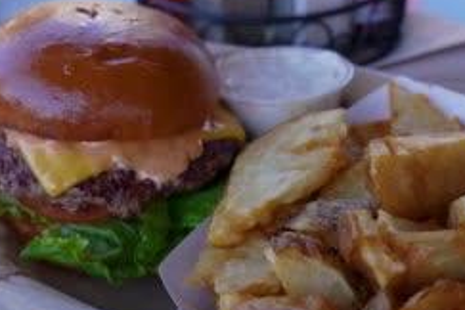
Of the beef patty and the wire condiment holder, the camera is closer to the beef patty.
The distance from the camera to the melted cheese slice comes out to 46 cm.
The depth of the spot at (198, 132) is 47 cm.
Comparing the white plastic sauce cup seen at (282, 83) and the spot at (452, 307), the more distant object is the white plastic sauce cup seen at (282, 83).
Relative to the camera, the spot at (320, 192) sits at a depth of 44 cm.
The depth of the spot at (115, 265) is 46 cm.
